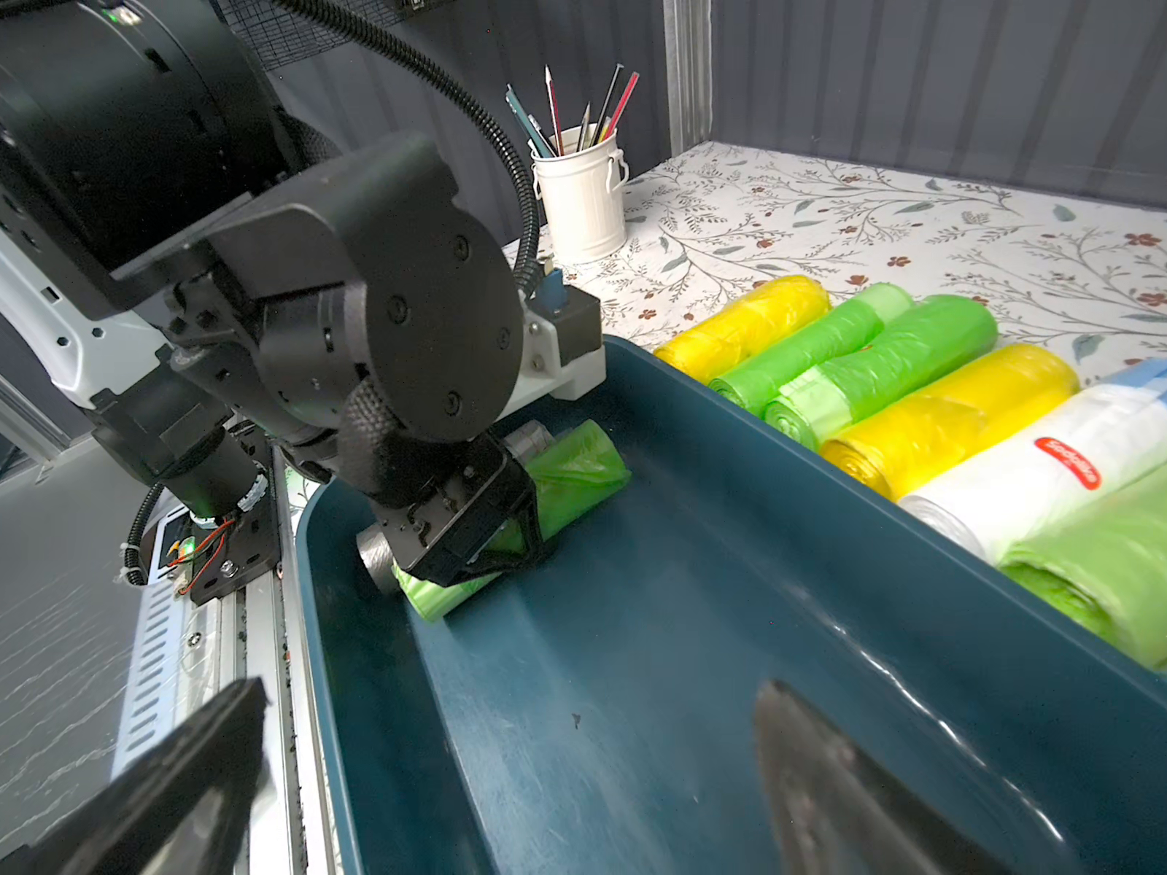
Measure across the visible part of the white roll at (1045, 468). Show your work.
Actual size ≈ 4.3 cm
Edges: (1023, 430), (1071, 513)
Size in the image = √((1071 - 1023)² + (513 - 430)²) = 96 px
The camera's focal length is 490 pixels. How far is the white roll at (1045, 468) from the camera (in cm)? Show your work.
Depth = focal length · actual size / size in the image = 490 · 4.3 / 96 = 21.9 cm
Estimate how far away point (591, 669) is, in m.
0.263
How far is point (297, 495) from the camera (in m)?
0.444
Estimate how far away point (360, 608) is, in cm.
30.4
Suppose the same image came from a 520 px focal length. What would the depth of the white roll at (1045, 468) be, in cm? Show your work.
Depth = focal length · actual size / size in the image = 520 · 4.3 / 96 = 23.3 cm
